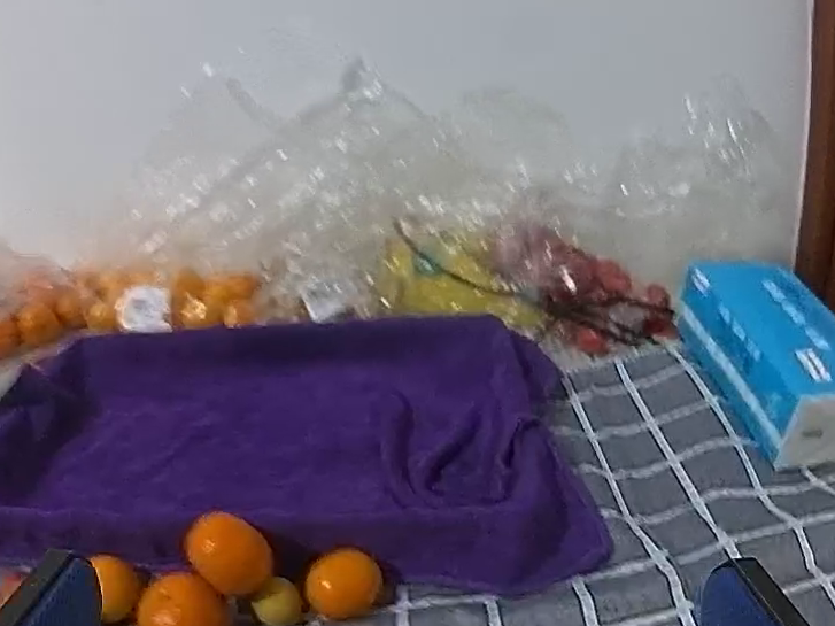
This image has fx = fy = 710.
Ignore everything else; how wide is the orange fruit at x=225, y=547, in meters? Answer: around 0.042 m
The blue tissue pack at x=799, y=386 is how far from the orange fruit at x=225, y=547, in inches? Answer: around 12.1 in
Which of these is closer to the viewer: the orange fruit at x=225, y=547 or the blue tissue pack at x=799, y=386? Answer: the orange fruit
